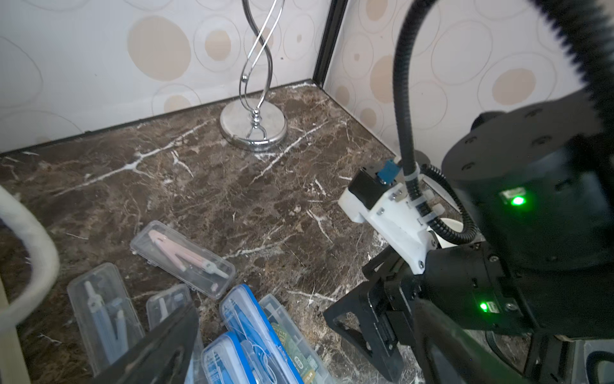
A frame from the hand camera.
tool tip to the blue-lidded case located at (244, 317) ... 7.4 inches
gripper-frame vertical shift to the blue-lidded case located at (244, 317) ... 5.7 inches down
